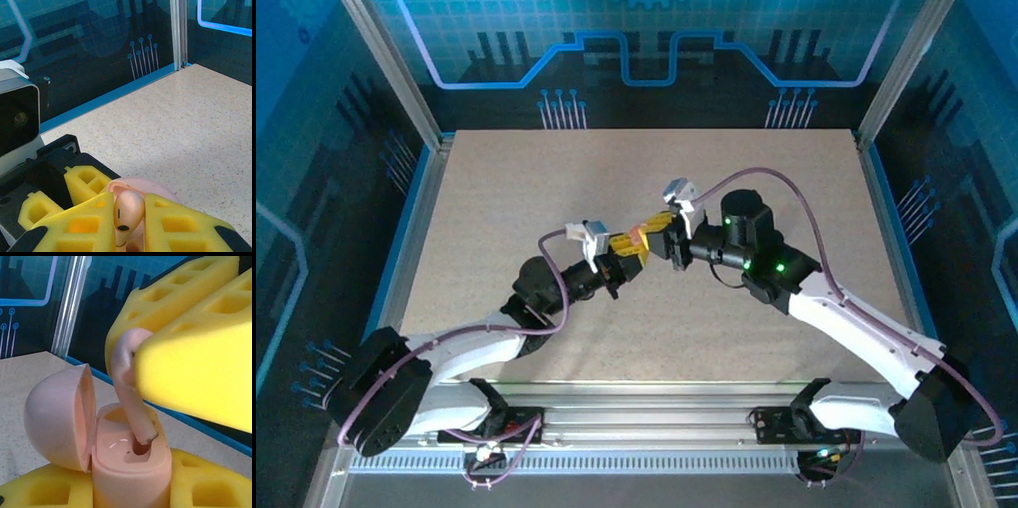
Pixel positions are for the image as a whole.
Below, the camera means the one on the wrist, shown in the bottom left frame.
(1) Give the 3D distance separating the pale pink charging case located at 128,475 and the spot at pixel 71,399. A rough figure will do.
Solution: 2 centimeters
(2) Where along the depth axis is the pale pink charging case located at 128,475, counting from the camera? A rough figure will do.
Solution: 6 centimeters
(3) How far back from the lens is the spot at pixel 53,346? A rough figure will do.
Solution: 88 centimeters
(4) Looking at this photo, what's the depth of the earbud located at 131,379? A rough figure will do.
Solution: 7 centimeters
